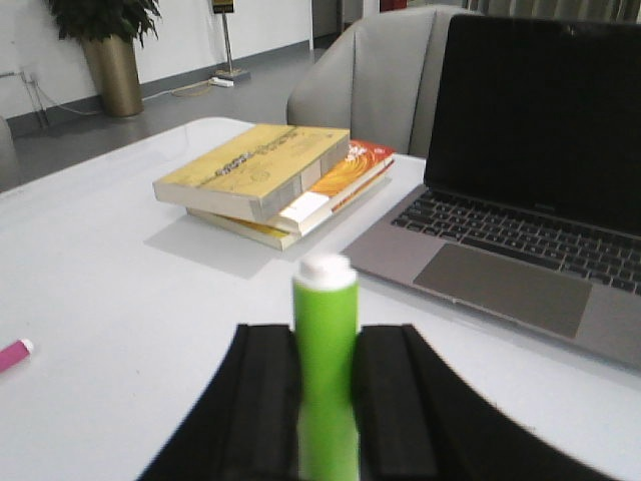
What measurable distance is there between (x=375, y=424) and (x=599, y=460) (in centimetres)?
30.0

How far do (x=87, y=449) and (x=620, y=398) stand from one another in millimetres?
365

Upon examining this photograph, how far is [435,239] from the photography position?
1.698 feet

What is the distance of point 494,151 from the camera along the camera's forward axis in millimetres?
571

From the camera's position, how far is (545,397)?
1.156 ft

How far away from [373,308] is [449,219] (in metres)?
0.17

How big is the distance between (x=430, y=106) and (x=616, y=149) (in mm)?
529

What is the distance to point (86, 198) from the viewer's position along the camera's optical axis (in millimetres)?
645

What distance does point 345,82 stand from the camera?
3.315ft

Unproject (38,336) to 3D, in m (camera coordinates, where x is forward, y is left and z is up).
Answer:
(0.422, 0.236, -0.091)

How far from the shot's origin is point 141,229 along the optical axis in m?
0.57

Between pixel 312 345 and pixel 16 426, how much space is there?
333 millimetres

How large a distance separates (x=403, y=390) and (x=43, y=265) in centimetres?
51.7

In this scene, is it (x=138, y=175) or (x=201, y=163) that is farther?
(x=138, y=175)

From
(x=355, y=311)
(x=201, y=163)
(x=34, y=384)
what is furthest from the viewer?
(x=201, y=163)

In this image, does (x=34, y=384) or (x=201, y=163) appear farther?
(x=201, y=163)

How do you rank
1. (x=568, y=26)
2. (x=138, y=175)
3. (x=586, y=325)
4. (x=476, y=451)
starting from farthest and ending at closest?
(x=138, y=175) > (x=568, y=26) > (x=586, y=325) > (x=476, y=451)

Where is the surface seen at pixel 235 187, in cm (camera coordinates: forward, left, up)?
(50.3, 8.3, 4.2)

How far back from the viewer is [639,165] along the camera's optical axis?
1.628 ft

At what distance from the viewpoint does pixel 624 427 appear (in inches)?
12.93

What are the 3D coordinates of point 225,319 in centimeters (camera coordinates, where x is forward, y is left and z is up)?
(43.3, 8.0, -7.9)

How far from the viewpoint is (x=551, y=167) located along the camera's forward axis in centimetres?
54.3

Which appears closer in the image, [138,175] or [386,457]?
[386,457]
